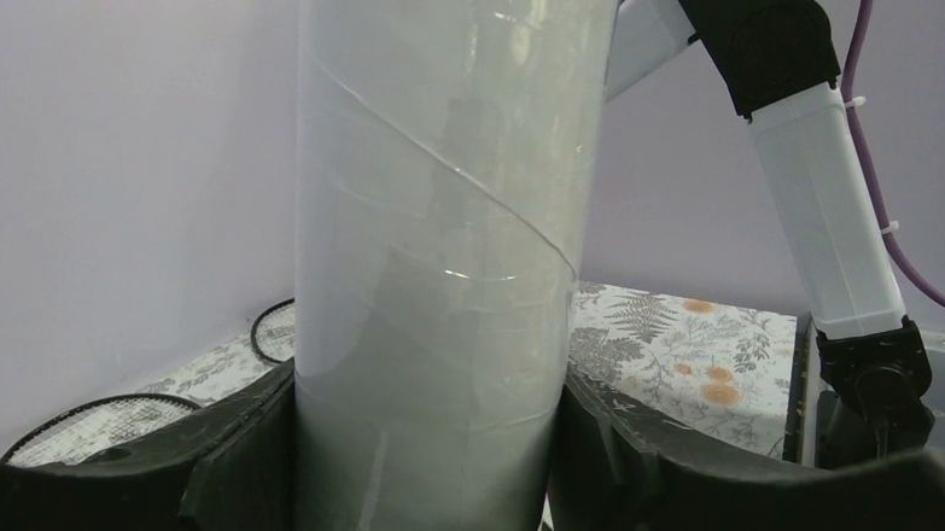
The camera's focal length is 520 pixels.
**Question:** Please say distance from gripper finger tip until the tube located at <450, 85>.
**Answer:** approx 0.088 m

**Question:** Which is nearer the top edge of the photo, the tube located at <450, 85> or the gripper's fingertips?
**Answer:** the tube located at <450, 85>

